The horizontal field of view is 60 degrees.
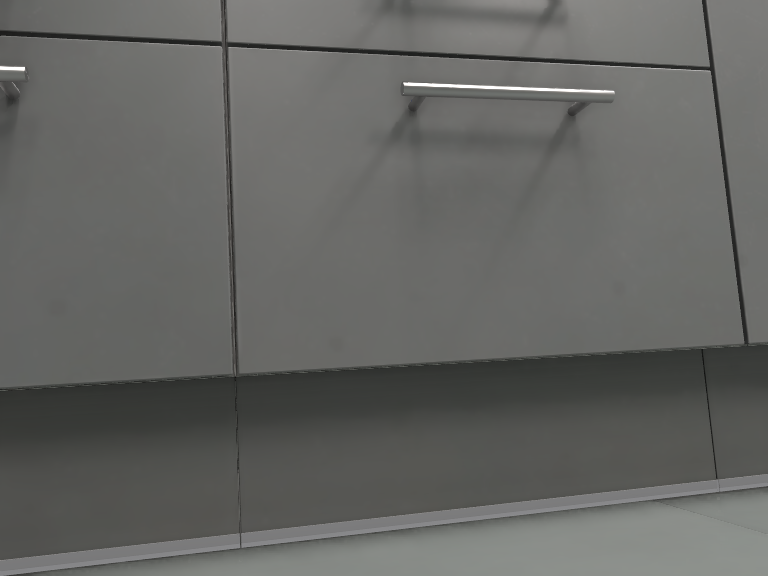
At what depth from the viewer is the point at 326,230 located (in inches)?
22.61

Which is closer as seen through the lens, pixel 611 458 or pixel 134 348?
pixel 134 348

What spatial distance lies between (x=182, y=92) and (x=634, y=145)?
0.43 metres

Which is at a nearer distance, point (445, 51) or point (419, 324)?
point (419, 324)

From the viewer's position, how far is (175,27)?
0.57 metres

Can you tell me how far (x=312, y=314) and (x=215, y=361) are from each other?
3.47 inches

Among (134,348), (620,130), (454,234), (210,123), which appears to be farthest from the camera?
(620,130)

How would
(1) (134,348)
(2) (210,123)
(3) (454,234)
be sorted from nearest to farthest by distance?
(1) (134,348), (2) (210,123), (3) (454,234)

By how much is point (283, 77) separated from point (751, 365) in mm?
579

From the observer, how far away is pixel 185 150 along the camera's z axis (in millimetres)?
556

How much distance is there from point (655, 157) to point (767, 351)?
0.26m

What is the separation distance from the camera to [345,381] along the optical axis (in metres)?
0.63

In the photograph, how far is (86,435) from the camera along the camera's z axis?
0.57 meters

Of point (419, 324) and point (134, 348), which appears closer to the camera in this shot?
point (134, 348)

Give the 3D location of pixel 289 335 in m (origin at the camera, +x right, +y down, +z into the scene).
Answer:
(-0.079, 0.040, 0.556)

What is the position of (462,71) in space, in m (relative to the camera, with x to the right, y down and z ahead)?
(0.074, -0.204, 0.623)

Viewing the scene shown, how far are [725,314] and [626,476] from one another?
0.624 feet

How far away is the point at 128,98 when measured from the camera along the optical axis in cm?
55.2

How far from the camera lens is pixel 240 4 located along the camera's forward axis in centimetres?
58.3

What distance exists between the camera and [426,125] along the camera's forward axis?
0.61 m

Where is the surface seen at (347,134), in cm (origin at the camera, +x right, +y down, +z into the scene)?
(-3.2, -13.7, 59.0)

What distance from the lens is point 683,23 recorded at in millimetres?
686

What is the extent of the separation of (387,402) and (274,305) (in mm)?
154
